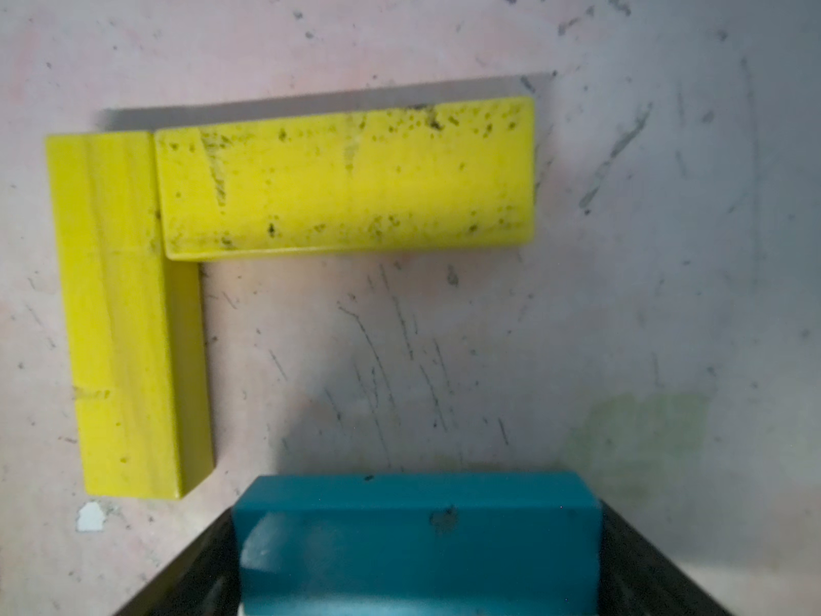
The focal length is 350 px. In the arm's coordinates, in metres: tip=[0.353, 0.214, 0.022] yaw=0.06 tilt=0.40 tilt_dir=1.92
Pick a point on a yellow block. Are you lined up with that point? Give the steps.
Yellow block: at (410, 178)
Spot straight below the gripper: (408, 516)
Error right in the picture ≈ 0.001 m
Error up in the picture ≈ 0.082 m
Picture right, in the arm's axes = (cos(yaw), sin(yaw)) = (cos(0.06), sin(0.06)) = (0.998, 0.060)
Picture up, in the arm's axes = (-sin(yaw), cos(yaw)) = (-0.060, 0.998)
Move = error right × picture right + error up × picture up = 0.001 × (0.998, 0.060) + 0.082 × (-0.060, 0.998) = (-0.004, 0.082) m
New position = tip + move = (0.353, 0.214) + (-0.004, 0.082) = (0.349, 0.296) m
Distance to move = √((-0.004)² + 0.082²) = 0.082 m
Lined up (within 0.02 m)? 0.082 ≥ 0.02, so no
